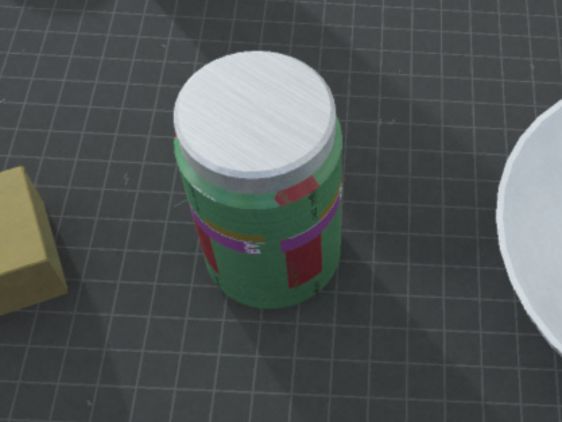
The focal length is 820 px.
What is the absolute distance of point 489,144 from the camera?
47.4cm

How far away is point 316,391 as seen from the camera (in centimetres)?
40.1

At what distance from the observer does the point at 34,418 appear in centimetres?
40.4

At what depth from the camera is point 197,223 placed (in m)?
0.381

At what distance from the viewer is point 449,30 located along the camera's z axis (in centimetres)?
52.3

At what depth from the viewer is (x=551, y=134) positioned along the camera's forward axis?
0.418 meters

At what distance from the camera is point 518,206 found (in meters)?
0.406

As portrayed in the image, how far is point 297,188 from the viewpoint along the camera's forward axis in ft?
1.115

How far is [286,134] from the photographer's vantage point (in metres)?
0.334
